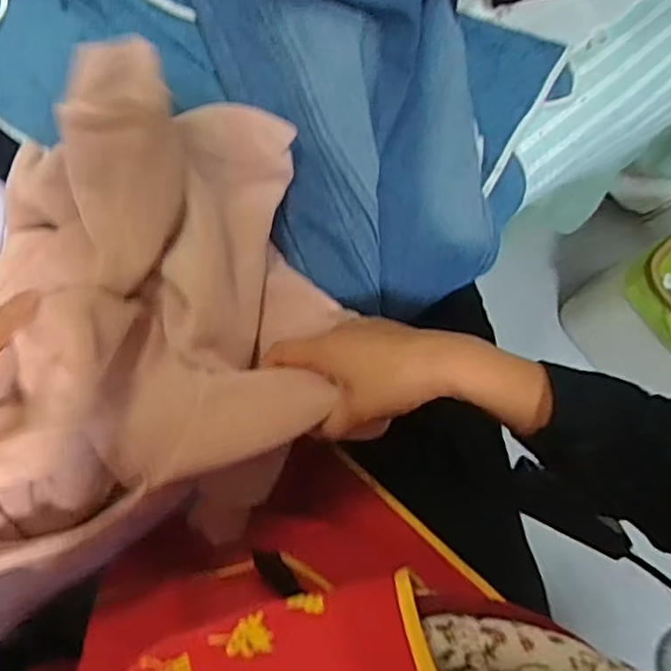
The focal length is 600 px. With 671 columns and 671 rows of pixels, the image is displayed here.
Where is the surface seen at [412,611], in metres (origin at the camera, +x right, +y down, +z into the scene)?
(0.028, 0.116, 0.310)

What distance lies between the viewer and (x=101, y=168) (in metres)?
0.438

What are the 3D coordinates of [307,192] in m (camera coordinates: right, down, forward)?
(-0.029, -0.140, 0.568)

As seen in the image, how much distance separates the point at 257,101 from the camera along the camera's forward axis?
1.933 ft

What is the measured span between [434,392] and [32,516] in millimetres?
304

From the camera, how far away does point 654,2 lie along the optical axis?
0.810 meters

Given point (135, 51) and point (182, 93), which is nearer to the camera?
point (135, 51)

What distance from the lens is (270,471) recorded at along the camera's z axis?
2.028 ft

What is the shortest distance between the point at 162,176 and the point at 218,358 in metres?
0.156

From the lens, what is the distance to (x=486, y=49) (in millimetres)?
695

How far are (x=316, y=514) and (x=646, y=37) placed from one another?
73.4 centimetres

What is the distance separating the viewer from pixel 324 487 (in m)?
0.608

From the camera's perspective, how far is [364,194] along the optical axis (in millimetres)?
550

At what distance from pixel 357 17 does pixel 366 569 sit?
50.8 centimetres

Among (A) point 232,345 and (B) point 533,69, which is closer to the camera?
(A) point 232,345

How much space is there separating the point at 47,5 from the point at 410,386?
53.6 centimetres

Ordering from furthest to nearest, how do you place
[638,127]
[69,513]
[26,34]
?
[638,127], [26,34], [69,513]

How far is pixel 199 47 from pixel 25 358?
37.3cm

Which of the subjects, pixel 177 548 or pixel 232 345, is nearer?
pixel 232 345

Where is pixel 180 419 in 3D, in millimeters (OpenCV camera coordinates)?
(-122, 62, 469)

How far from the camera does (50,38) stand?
53.6cm

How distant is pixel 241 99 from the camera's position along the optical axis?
0.598 meters

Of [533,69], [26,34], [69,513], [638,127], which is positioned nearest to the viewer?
[69,513]
